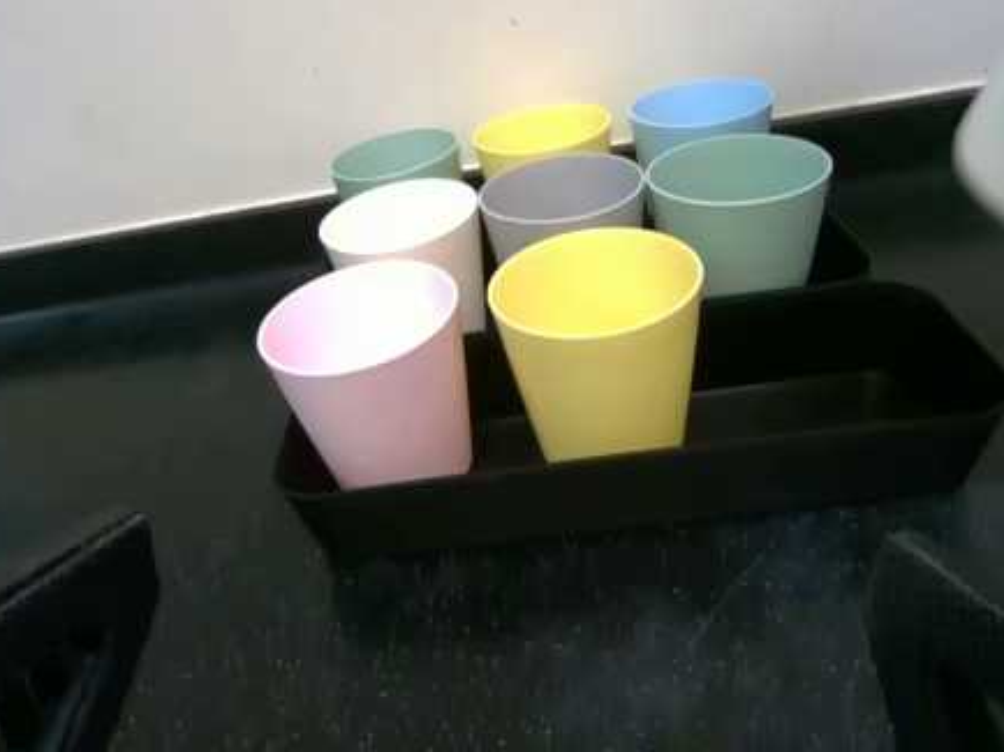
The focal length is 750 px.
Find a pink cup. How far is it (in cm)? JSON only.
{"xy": [364, 371], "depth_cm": 25.1}
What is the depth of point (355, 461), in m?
0.28
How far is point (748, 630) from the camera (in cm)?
24.3
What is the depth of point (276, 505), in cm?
34.1
